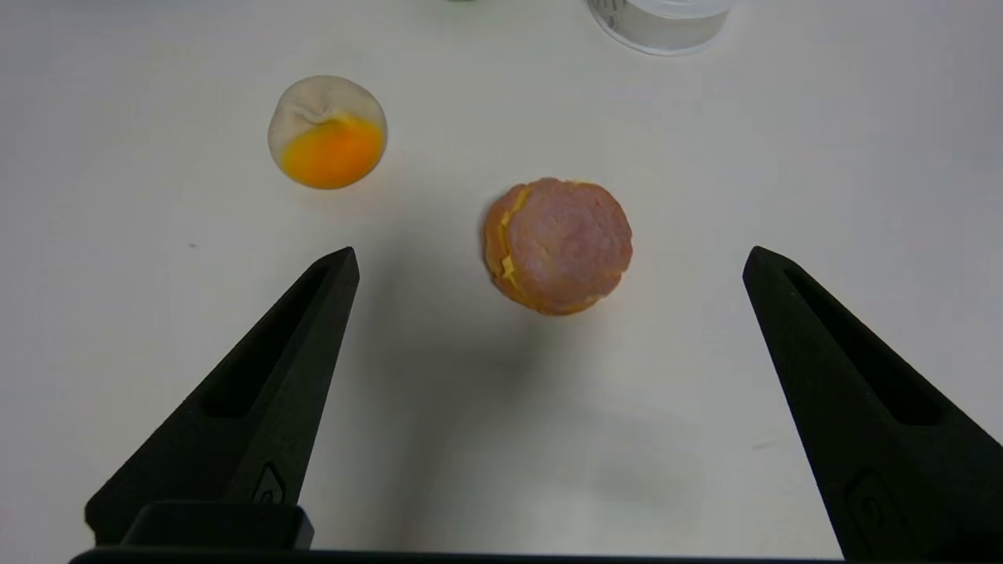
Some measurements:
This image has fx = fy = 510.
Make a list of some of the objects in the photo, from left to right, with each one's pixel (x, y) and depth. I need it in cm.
1. translucent orange squishy ball: [327, 132]; 28.6 cm
2. round ham cheese stack: [553, 247]; 24.3 cm

